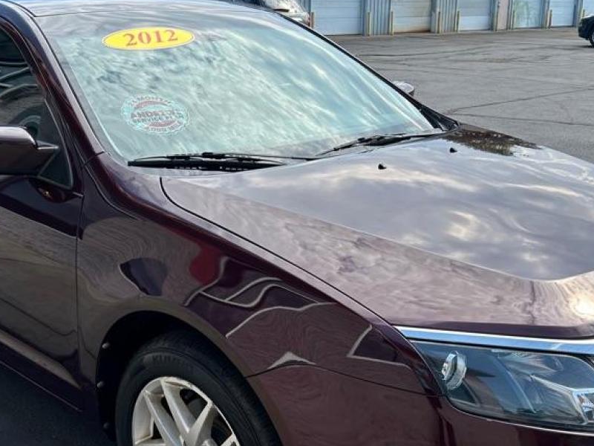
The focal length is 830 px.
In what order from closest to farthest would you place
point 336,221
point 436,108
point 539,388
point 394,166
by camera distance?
point 539,388, point 336,221, point 394,166, point 436,108

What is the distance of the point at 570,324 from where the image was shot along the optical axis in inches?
74.2

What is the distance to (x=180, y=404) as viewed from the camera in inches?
91.6

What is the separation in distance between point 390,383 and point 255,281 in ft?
1.44

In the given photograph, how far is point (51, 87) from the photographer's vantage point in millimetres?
2780

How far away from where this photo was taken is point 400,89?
3.91 m

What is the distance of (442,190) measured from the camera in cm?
257

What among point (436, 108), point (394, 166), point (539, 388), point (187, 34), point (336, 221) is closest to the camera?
point (539, 388)

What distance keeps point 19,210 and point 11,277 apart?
26cm

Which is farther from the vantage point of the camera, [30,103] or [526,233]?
[30,103]

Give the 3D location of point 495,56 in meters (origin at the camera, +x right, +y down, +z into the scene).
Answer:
(5.40, -4.51, 22.52)

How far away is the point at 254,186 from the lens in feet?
8.11

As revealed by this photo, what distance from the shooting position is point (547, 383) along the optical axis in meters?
1.81

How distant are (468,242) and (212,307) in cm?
70

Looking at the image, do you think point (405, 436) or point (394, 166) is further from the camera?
point (394, 166)

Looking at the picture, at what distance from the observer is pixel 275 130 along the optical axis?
3.00 meters

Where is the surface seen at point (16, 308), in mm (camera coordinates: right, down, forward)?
(-980, 298, 2886)

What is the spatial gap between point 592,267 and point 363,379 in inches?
27.6

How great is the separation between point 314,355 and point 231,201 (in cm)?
60

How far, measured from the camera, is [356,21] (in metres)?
30.7

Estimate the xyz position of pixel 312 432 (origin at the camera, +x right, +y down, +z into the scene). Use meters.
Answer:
(0.04, 0.49, 1.94)

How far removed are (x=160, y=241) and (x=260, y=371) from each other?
50 cm
